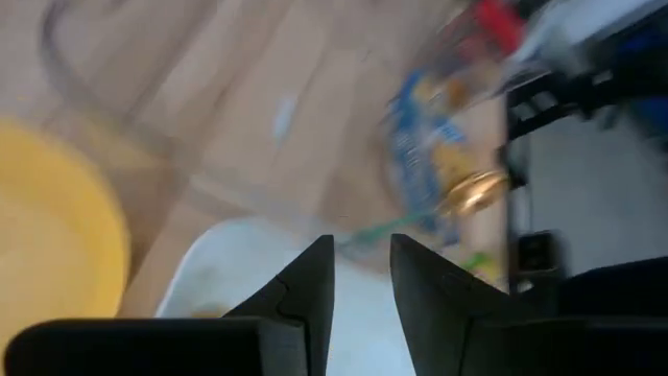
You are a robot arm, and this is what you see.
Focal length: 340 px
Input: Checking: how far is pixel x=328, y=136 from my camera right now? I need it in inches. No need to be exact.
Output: Approximately 11 in.
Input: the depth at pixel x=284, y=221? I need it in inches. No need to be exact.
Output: Around 9 in.
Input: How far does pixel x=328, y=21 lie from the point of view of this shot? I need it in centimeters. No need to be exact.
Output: Somewhere near 34 cm.
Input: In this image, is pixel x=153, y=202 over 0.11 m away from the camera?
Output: Yep
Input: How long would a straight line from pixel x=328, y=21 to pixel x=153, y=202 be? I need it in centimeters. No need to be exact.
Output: About 25 cm apart.
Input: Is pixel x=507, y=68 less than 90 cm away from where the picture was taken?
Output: Yep
